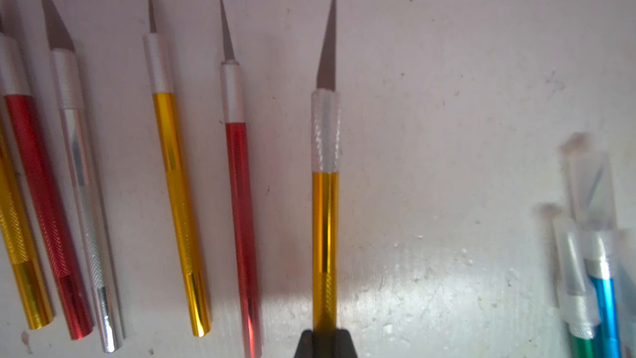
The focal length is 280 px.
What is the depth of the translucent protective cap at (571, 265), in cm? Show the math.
Physical span ≈ 5.0 cm
Edge pixels: (562, 215), (584, 338)
Span in pixels = √((584 - 562)² + (338 - 215)²) = 125 px
Depth = focal length × physical span / span in pixels = 280 × 5.0 / 125 = 11.2 cm
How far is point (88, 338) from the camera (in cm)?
12.5
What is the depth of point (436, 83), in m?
0.11
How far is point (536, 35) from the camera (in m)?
0.11
